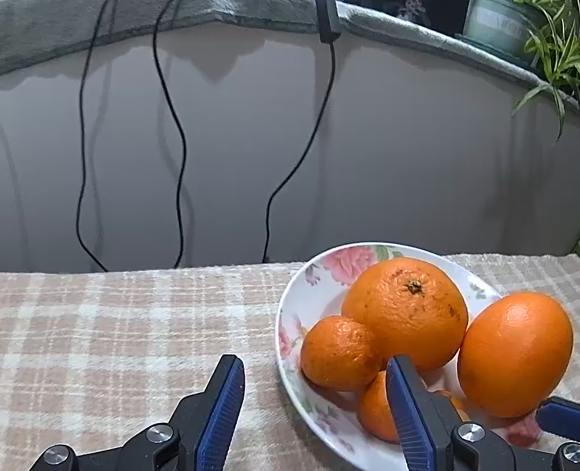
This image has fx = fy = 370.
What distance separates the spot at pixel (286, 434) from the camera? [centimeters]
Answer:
That's 16.8 cm.
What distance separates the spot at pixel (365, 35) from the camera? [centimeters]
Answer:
That's 34.0 cm.
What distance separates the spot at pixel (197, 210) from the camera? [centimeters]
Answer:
That's 43.8 cm.
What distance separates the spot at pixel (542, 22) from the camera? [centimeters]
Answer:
That's 37.0 cm.
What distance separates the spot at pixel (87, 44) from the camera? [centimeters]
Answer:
That's 28.0 cm.
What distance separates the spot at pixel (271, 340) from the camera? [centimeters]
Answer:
That's 21.7 cm.
